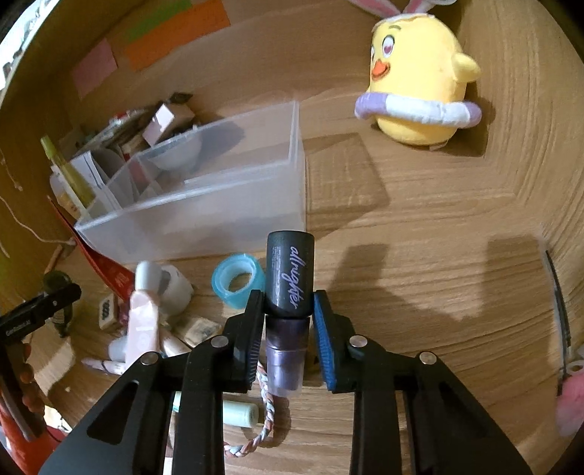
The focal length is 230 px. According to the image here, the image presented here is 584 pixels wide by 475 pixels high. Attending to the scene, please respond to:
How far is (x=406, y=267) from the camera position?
0.499ft

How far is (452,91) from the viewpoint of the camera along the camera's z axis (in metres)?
0.158

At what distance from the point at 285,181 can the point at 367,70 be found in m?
0.302

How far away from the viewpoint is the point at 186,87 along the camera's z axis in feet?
1.041

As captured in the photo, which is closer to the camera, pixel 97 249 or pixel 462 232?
pixel 462 232

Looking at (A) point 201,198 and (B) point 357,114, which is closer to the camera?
(A) point 201,198

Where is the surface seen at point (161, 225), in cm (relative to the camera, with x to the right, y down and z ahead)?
(-11.0, -1.0, 17.3)

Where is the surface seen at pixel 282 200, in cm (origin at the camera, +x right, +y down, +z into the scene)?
(-0.6, -2.4, 15.1)

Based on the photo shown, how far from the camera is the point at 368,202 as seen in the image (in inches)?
8.11

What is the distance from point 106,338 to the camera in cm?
16.2

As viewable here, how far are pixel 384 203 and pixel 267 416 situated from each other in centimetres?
19.1

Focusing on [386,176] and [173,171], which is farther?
[173,171]

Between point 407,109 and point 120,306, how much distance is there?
337mm

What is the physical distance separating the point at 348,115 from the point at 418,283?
31.7 centimetres

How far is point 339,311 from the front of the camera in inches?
5.66

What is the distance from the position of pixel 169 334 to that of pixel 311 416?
104 mm

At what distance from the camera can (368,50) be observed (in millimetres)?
258

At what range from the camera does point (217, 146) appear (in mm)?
278

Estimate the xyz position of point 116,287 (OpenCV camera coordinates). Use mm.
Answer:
(-143, 41, 146)

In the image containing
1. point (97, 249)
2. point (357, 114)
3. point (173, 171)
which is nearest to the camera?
point (97, 249)

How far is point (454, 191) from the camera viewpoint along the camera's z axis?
18.8 centimetres

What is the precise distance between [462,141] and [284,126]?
0.831ft

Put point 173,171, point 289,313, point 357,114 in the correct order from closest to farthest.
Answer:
point 289,313 → point 357,114 → point 173,171
